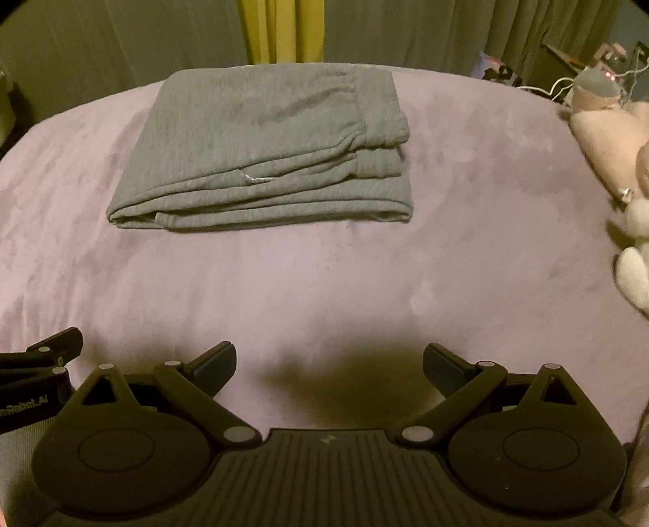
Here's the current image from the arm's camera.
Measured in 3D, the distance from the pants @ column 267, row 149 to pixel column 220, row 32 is 105.7 cm.
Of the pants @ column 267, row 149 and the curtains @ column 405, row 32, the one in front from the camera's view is the pants.
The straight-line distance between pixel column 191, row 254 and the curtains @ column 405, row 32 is 123.5 cm.
